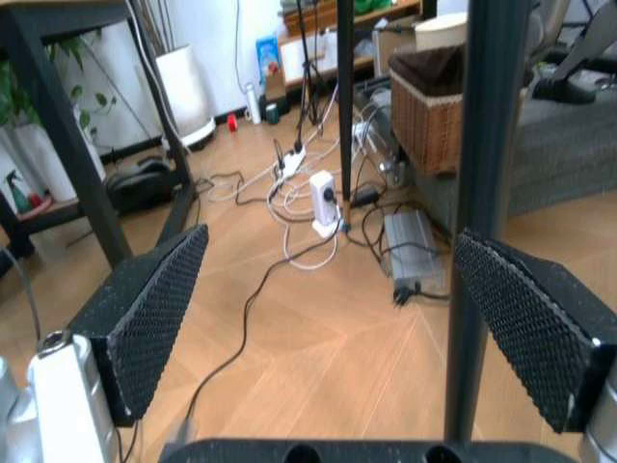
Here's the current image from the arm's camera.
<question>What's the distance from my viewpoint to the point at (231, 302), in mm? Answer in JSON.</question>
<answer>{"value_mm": 1022}</answer>
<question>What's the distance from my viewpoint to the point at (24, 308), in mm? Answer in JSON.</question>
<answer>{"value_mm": 1298}</answer>
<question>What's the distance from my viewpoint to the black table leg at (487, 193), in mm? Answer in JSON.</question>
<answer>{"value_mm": 292}</answer>
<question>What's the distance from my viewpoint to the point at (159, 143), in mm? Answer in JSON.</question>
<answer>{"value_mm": 2523}</answer>
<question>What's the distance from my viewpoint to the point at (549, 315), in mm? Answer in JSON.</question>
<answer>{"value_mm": 77}</answer>
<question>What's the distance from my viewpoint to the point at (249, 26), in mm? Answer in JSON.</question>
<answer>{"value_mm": 2339}</answer>
